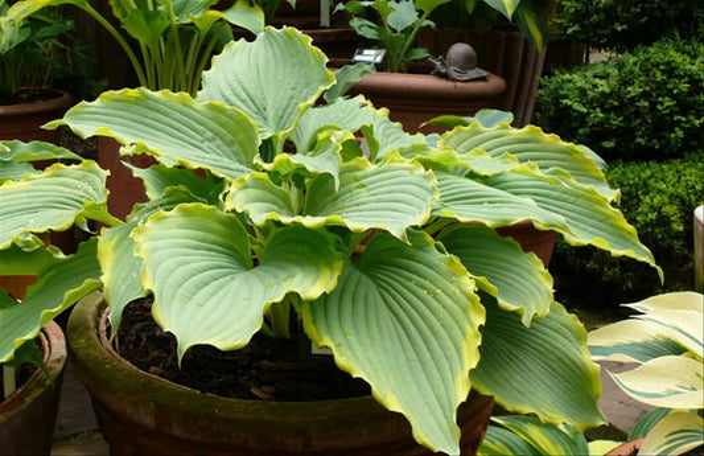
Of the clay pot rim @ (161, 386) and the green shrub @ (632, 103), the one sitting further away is the green shrub.
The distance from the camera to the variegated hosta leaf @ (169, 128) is 1.3 metres.
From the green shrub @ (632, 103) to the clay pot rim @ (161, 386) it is 1.6 metres.
